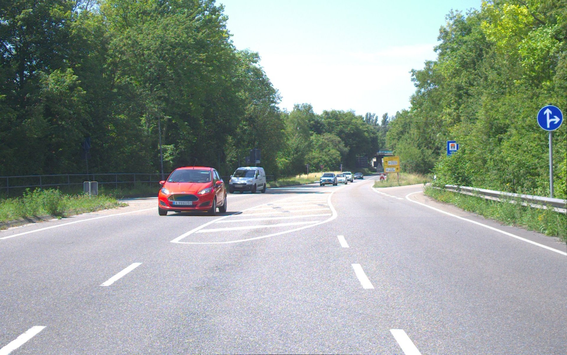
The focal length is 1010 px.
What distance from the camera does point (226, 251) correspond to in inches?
676

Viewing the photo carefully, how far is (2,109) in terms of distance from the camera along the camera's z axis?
160ft

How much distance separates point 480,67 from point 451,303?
4480 centimetres

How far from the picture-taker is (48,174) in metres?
52.1

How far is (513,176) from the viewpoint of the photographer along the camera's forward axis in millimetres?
33544

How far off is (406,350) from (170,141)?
225ft

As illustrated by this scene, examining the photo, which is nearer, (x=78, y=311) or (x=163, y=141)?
(x=78, y=311)

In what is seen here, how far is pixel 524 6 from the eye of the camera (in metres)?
38.4

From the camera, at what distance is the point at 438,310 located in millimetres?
10387

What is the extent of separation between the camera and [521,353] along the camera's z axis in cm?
801

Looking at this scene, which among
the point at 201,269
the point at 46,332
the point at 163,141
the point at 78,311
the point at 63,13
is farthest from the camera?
the point at 163,141

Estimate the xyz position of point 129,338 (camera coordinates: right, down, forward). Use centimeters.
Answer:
(-129, 139, 861)

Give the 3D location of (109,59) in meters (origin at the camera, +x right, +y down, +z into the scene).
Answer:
(-10.82, -7.10, 63.50)

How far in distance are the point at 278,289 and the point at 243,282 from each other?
2.50ft

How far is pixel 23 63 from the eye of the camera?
5227 cm

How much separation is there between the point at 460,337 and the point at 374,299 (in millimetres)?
2462

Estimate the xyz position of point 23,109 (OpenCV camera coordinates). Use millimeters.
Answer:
(-12324, -3049, 48251)

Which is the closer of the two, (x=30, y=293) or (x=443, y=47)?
(x=30, y=293)

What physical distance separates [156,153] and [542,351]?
198 feet

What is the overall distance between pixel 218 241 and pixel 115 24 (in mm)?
48104

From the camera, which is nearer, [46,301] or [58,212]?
[46,301]

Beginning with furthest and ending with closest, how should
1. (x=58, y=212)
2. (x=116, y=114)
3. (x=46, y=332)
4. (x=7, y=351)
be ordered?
(x=116, y=114) > (x=58, y=212) > (x=46, y=332) > (x=7, y=351)

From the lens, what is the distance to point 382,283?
1265 cm
